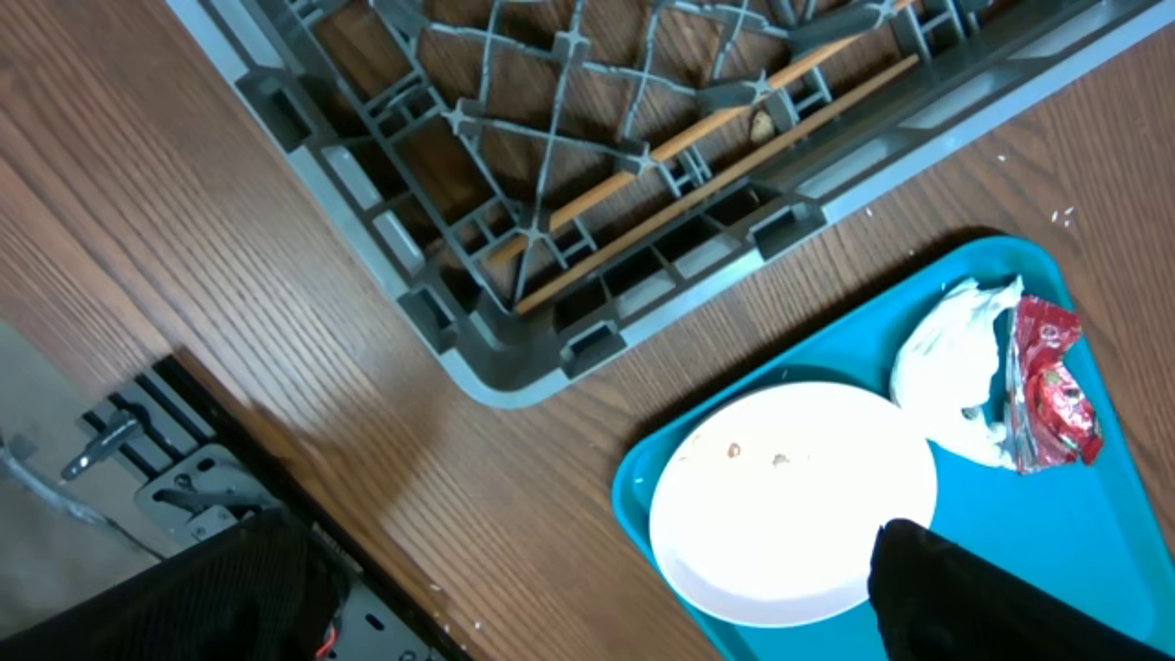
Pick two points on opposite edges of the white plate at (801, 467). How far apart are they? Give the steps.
Physical span ≈ 18.4 cm
Opposite edges: (699, 606), (880, 398)
Span in the image = √((880 − 699)² + (606 − 398)²) = 276 px
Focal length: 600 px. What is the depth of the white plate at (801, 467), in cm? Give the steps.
Distance from the camera = focal length × physical span / span in the image = 600 × 18.4 / 276 = 40.0 cm
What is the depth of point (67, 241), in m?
0.32
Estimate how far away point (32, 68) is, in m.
0.29
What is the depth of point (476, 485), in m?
0.39
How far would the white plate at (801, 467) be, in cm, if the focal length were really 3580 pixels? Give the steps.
Distance from the camera = focal length × physical span / span in the image = 3580 × 18.4 / 276 = 238.7 cm
